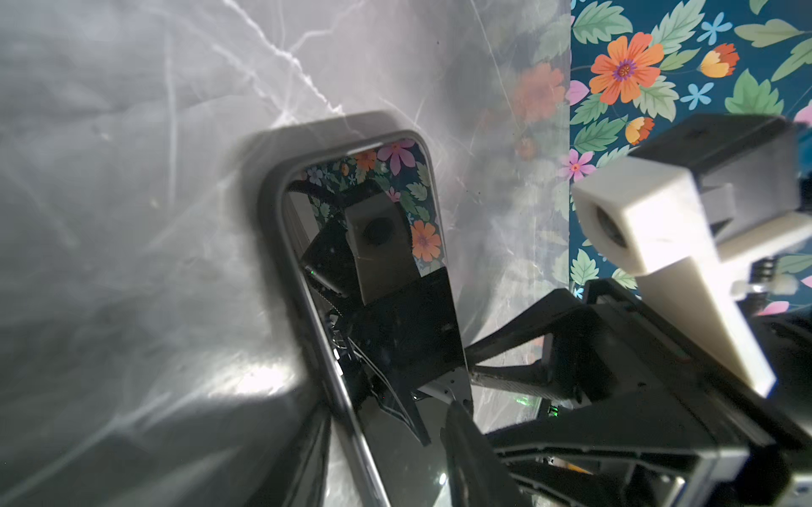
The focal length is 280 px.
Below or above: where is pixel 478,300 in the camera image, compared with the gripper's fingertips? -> above
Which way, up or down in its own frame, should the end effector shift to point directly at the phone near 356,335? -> up
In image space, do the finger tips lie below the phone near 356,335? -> yes
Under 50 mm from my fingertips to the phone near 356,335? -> yes
